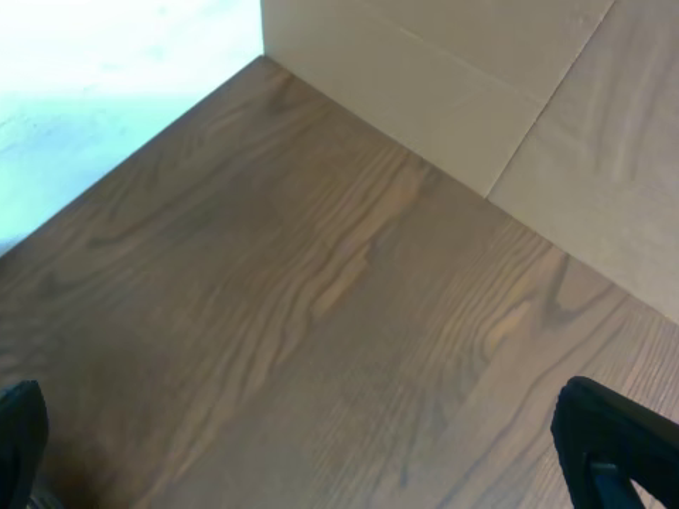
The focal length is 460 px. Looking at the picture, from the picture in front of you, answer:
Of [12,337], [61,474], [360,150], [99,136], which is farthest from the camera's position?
[360,150]

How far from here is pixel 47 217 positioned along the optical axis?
57.2 centimetres

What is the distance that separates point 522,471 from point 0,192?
2.131 feet

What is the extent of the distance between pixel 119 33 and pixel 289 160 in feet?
0.844

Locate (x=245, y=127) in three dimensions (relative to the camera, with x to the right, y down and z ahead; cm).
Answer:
(-13.8, -18.5, 66.0)

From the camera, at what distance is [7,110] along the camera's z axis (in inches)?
17.38

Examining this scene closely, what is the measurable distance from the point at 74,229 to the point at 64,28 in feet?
0.805

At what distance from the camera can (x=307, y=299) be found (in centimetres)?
55.4

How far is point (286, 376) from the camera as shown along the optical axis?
0.513 meters

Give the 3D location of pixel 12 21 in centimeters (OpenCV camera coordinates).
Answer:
(-30.0, -21.4, 39.5)

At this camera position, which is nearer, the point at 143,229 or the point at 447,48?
the point at 447,48

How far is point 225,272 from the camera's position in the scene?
56.2 centimetres

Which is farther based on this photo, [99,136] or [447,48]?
[99,136]

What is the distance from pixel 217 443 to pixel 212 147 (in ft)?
1.285

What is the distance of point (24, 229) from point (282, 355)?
36.7 cm

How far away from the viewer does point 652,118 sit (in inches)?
16.12

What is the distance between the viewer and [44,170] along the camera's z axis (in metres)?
0.523

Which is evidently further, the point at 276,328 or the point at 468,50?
the point at 276,328

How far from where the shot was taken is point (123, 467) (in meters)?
0.460

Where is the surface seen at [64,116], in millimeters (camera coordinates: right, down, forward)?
(-315, -158, 500)

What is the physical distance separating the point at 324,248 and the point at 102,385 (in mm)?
304

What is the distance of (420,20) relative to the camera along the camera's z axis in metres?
0.487

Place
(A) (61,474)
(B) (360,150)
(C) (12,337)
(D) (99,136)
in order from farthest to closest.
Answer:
(B) (360,150), (D) (99,136), (C) (12,337), (A) (61,474)
